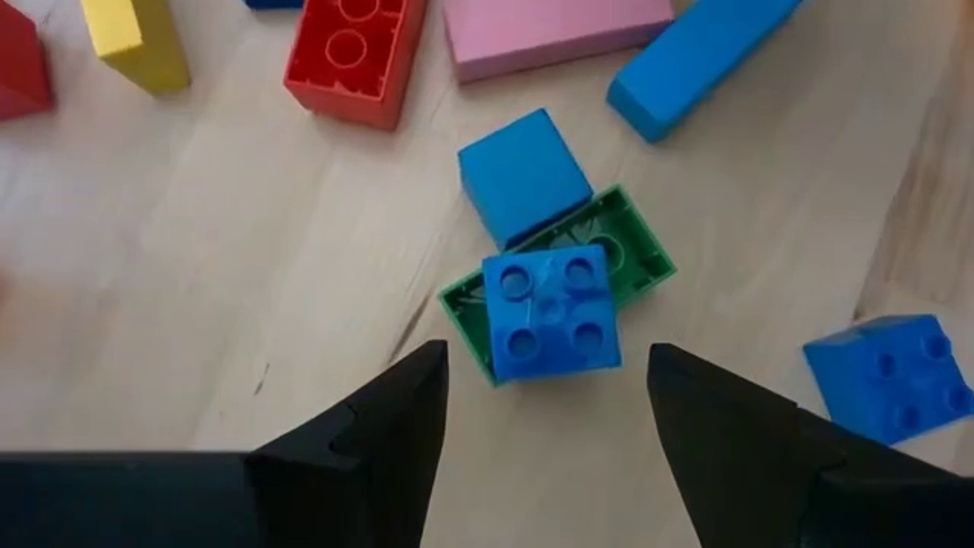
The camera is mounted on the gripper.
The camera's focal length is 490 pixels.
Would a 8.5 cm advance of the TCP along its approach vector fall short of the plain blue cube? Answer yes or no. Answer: no
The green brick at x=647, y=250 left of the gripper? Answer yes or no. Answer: no
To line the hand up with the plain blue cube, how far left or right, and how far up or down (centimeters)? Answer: left 0 cm / up 4 cm
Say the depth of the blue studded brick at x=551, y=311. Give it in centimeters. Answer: ~12 cm
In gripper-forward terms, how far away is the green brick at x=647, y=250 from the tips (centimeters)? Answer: ~4 cm
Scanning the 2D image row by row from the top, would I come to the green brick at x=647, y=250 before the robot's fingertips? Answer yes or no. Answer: yes
